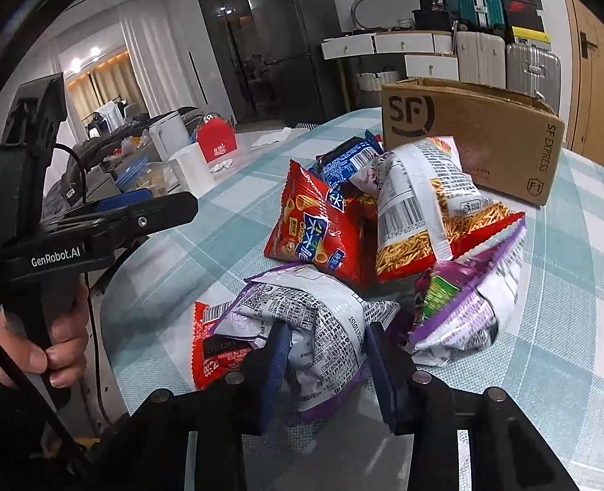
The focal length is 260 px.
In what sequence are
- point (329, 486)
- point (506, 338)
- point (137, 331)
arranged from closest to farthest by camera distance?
point (329, 486), point (506, 338), point (137, 331)

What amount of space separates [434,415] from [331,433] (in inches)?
4.29

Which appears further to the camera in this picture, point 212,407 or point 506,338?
point 506,338

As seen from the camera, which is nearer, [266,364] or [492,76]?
[266,364]

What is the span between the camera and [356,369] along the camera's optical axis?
108mm

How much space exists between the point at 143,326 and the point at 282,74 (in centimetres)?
273.3

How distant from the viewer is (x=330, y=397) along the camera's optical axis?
10.6cm

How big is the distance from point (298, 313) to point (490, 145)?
27.7cm

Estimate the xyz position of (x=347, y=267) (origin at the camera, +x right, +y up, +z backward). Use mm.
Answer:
(33, -16, -187)

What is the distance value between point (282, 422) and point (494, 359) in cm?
15.8

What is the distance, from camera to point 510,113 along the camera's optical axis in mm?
176

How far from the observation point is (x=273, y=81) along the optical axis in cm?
238.5

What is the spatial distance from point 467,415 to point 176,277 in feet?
1.077

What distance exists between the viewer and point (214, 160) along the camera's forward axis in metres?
0.955

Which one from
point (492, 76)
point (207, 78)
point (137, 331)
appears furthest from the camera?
point (207, 78)

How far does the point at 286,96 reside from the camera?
243.4cm

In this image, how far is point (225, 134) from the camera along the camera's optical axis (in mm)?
926

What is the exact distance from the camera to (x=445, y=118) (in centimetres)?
23.4

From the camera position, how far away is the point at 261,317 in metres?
0.112

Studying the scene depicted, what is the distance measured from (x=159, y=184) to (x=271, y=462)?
92.2cm

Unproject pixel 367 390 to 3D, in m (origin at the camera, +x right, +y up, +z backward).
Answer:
(0.042, -0.096, -0.146)

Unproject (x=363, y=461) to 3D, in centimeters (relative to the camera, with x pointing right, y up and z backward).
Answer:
(3.4, -13.1, -11.1)
